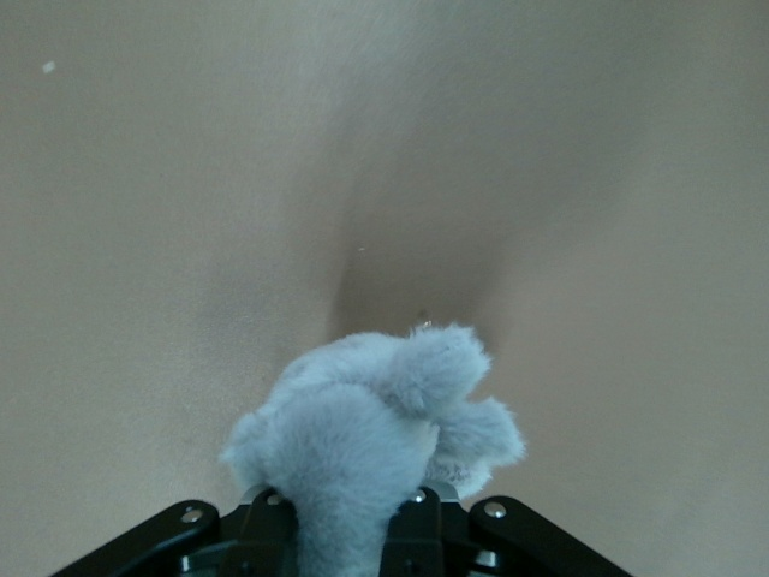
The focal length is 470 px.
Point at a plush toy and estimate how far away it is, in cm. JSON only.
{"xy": [367, 420], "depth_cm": 12.1}
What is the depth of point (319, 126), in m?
0.187
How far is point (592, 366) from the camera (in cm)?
22.2
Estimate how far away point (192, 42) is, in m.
0.176
